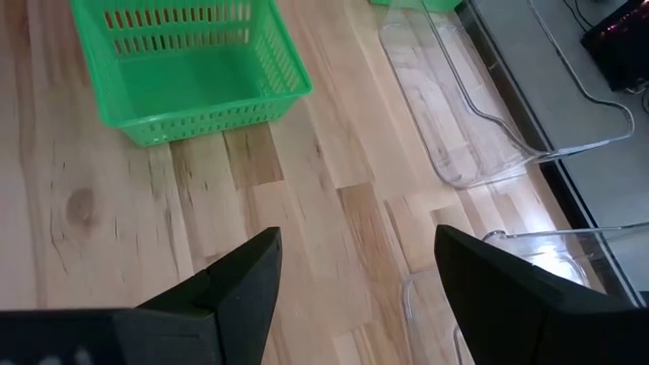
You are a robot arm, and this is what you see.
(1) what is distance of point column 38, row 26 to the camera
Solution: 27.9 centimetres
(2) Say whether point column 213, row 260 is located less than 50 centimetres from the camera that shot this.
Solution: yes
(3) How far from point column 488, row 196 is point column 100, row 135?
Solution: 37.6 centimetres
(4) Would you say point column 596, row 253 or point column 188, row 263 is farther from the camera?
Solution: point column 596, row 253
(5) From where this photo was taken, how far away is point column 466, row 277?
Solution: 8.5 centimetres
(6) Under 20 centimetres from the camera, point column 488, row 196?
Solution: no
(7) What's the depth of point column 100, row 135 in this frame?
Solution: 26.0 centimetres
